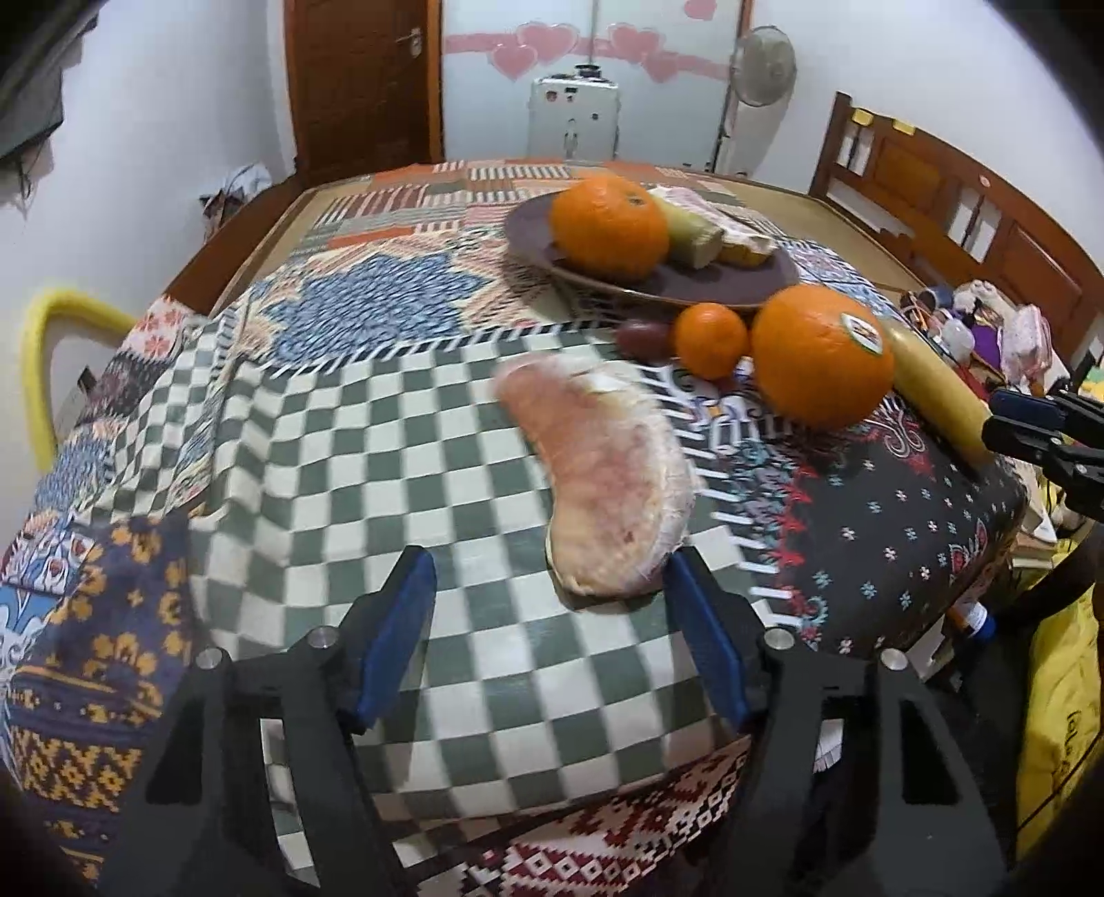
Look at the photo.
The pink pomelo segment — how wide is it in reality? 1.6 inches
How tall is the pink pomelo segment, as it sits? 1.1 inches
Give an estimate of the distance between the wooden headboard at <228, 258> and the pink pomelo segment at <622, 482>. 34.5 inches
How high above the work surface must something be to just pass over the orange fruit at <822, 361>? 2.2 inches
